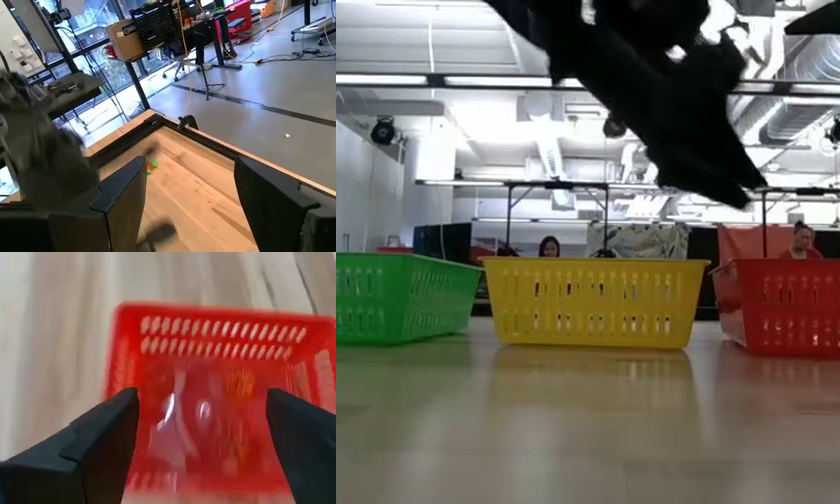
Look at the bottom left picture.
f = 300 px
In the photo, does the pink-red basket @ (228, 390) appear to the left of the hand? Answer in JSON. Answer: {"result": false}
How far ahead of your fingertips is the pink-red basket @ (228, 390), counting only the way the gripper faces, in inches? A rough figure will do. Answer in JSON. Answer: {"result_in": 4}
